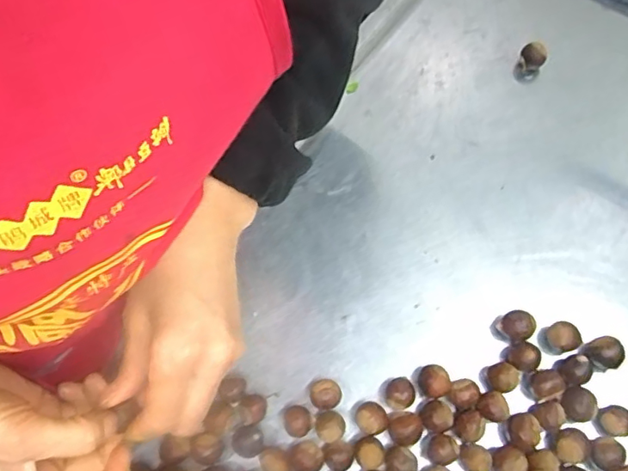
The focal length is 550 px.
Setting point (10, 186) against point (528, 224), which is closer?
point (10, 186)

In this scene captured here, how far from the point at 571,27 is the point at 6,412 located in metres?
0.571

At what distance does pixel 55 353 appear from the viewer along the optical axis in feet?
1.315

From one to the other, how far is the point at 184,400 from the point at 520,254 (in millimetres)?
294

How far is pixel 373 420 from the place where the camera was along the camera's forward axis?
1.290 ft

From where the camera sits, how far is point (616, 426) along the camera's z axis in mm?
390

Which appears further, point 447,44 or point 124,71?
point 447,44

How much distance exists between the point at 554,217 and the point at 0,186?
0.425 m

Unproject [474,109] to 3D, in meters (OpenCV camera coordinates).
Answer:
(0.148, -0.116, 0.503)

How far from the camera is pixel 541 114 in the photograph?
50.4 centimetres

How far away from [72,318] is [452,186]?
1.087 ft

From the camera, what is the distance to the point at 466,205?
18.52 inches

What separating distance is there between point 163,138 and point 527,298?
1.124ft

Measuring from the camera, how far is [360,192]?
48.1 cm

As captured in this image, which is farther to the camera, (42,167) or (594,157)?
(594,157)

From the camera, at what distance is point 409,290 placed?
443 mm

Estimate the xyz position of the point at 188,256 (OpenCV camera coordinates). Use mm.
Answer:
(-73, 12, 321)

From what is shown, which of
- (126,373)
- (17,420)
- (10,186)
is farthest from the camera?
(126,373)

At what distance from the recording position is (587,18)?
545mm

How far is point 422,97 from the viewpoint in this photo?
517 mm

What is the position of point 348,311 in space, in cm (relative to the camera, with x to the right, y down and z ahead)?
(2.8, 6.1, 43.9)

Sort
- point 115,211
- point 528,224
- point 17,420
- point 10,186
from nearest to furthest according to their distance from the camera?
point 10,186 → point 115,211 → point 17,420 → point 528,224

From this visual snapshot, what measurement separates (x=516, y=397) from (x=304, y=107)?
0.281 meters
